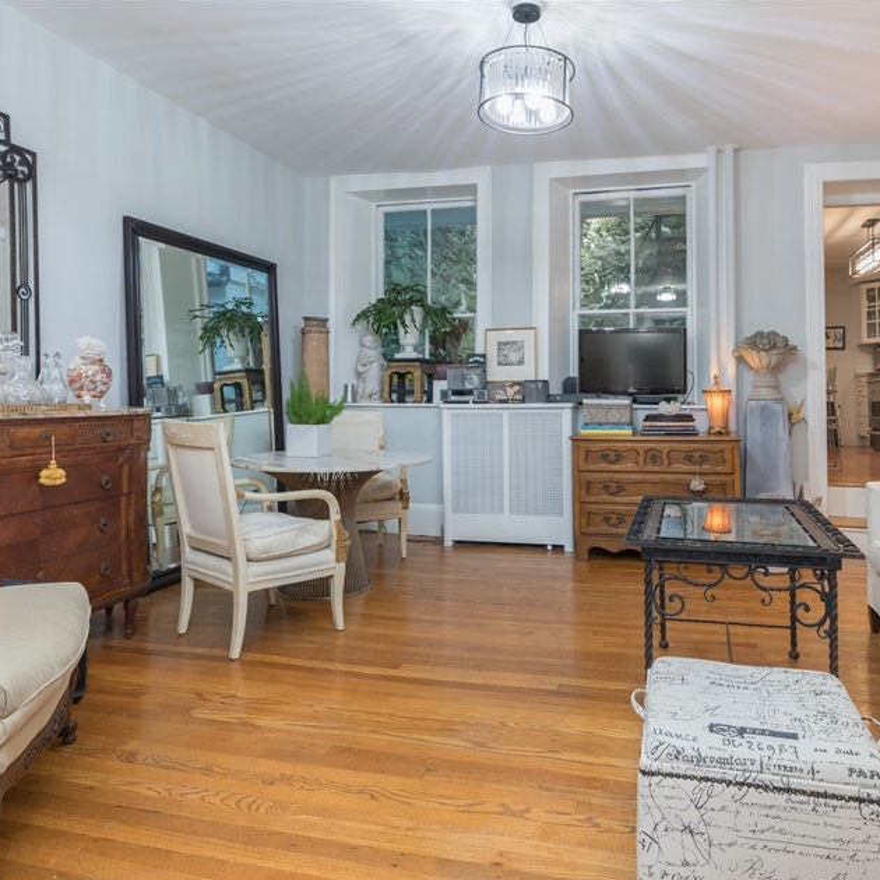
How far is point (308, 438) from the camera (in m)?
3.490
